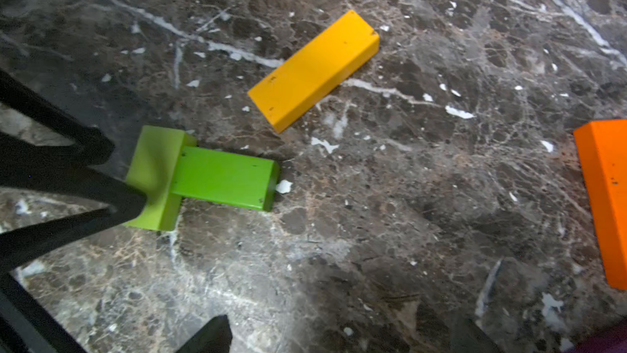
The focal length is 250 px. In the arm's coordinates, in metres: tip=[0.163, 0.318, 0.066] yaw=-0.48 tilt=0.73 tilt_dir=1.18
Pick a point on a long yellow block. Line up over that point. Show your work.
Long yellow block: at (302, 81)
Going straight down, the gripper lands at: (346, 303)
Gap right in the picture ≈ -0.028 m
Gap up in the picture ≈ 0.127 m
Picture right, in the arm's axes = (cos(yaw), sin(yaw)) = (cos(-0.48), sin(-0.48)) = (0.887, -0.462)
Picture up, in the arm's axes = (-sin(yaw), cos(yaw)) = (0.462, 0.887)
Move = gap right * picture right + gap up * picture up = -0.028 * (0.887, -0.462) + 0.127 * (0.462, 0.887) = (0.034, 0.126) m
New position = tip + move = (0.163, 0.318) + (0.034, 0.126) = (0.197, 0.444) m
Length of the move = sqrt(0.034^2 + 0.126^2) = 0.131 m
Already lined up (within 0.02 m)? 0.131 >= 0.02, so no
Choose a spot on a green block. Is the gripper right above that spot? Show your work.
Green block: at (217, 176)
Going straight down, the gripper lands at: (346, 303)
Gap right in the picture ≈ -0.078 m
Gap up in the picture ≈ 0.068 m
Picture right, in the arm's axes = (cos(yaw), sin(yaw)) = (cos(-0.48), sin(-0.48)) = (0.887, -0.462)
Picture up, in the arm's axes = (-sin(yaw), cos(yaw)) = (0.462, 0.887)
Move = gap right * picture right + gap up * picture up = -0.078 * (0.887, -0.462) + 0.068 * (0.462, 0.887) = (-0.038, 0.096) m
New position = tip + move = (0.163, 0.318) + (-0.038, 0.096) = (0.125, 0.414) m
Length of the move = sqrt((-0.038)^2 + 0.096^2) = 0.103 m
Lined up (within 0.02 m)? 0.103 >= 0.02, so no
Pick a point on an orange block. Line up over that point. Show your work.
Orange block: at (606, 144)
Going straight down, the gripper lands at: (346, 303)
Gap right in the picture ≈ 0.151 m
Gap up in the picture ≈ 0.084 m
Picture right, in the arm's axes = (cos(yaw), sin(yaw)) = (cos(-0.48), sin(-0.48)) = (0.887, -0.462)
Picture up, in the arm's axes = (-sin(yaw), cos(yaw)) = (0.462, 0.887)
Move = gap right * picture right + gap up * picture up = 0.151 * (0.887, -0.462) + 0.084 * (0.462, 0.887) = (0.173, 0.005) m
New position = tip + move = (0.163, 0.318) + (0.173, 0.005) = (0.336, 0.323) m
Length of the move = sqrt(0.173^2 + 0.005^2) = 0.173 m
Already lined up (within 0.02 m)? 0.173 >= 0.02, so no
